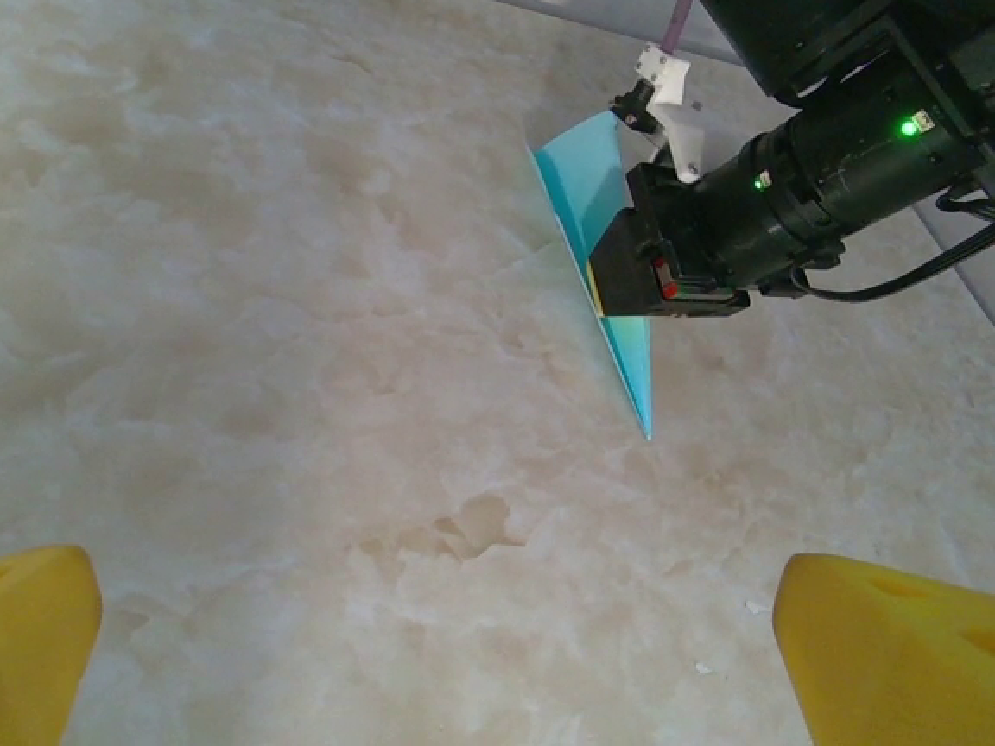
Input: Is the gripper more to the left than the plane near (629, 358) is?
Output: Yep
Input: how far ahead of the gripper tips is the plane near (629, 358) along its axis
Use centimeters. A rough figure will do.
Output: 27 centimetres
